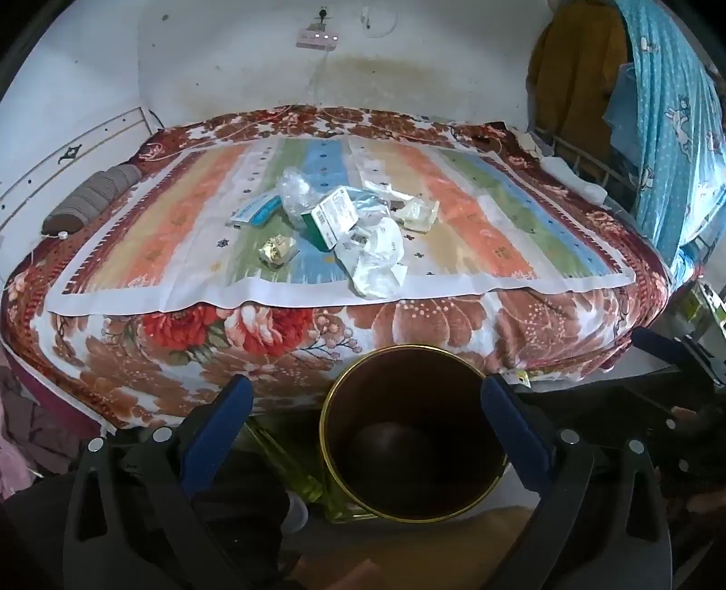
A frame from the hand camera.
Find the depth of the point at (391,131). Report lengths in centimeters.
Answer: approximately 108.6cm
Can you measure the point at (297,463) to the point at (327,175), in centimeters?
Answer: approximately 76.6cm
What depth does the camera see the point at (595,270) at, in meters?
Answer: approximately 0.492m
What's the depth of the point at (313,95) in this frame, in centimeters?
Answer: approximately 110.0cm
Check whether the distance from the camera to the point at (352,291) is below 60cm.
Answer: yep
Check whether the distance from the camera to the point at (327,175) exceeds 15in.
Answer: yep
